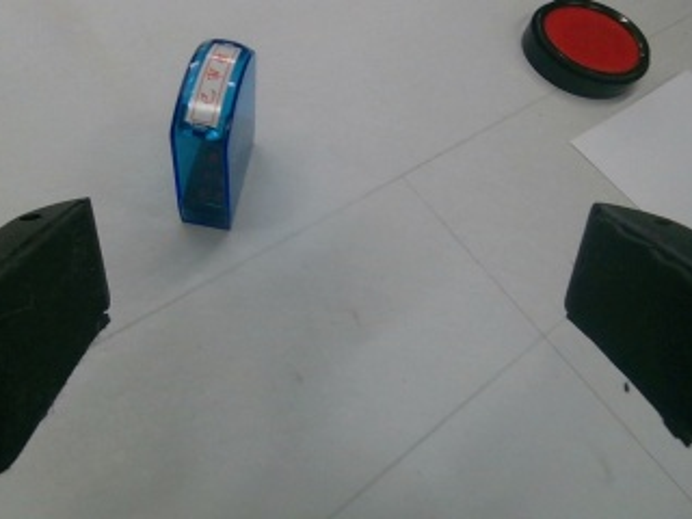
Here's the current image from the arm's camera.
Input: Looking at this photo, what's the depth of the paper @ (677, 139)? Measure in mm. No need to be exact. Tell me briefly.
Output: Maybe 268 mm.
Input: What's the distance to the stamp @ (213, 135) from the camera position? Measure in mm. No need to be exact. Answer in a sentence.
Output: The camera is 146 mm from the stamp @ (213, 135).
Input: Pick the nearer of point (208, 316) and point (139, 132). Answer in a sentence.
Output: It looks like point (208, 316) is nearer.
